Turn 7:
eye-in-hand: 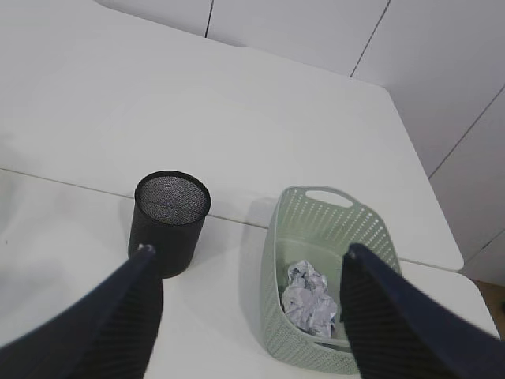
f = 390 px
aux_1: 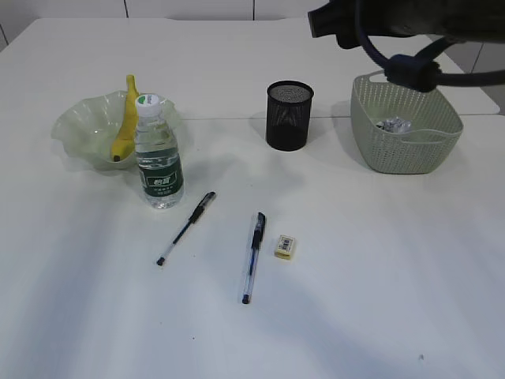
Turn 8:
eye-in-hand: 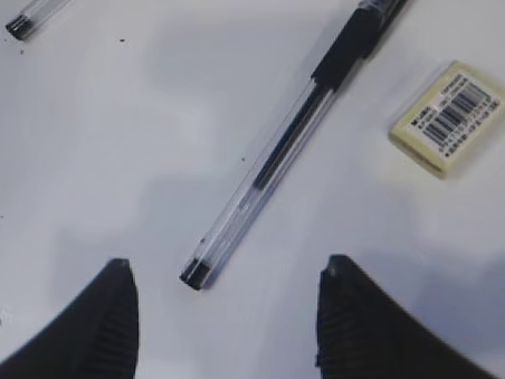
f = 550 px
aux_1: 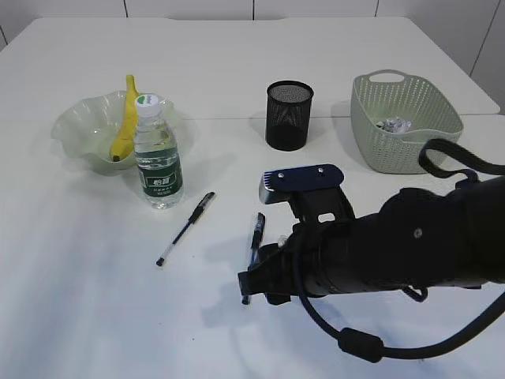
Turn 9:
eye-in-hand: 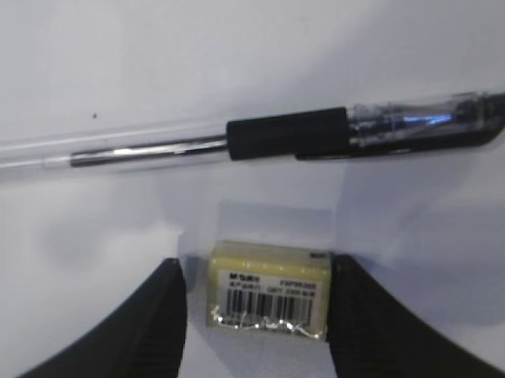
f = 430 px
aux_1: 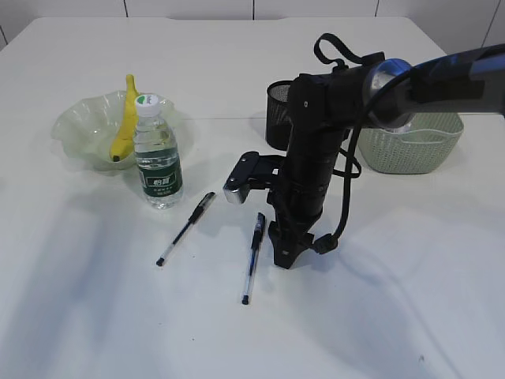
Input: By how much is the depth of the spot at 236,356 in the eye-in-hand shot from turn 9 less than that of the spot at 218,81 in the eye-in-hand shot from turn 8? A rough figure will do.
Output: 0.08 m
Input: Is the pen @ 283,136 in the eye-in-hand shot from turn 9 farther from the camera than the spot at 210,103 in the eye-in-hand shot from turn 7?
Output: nope
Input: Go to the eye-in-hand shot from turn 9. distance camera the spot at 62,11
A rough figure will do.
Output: 0.11 m
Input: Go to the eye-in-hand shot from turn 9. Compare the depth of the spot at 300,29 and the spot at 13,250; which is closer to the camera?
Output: the spot at 300,29
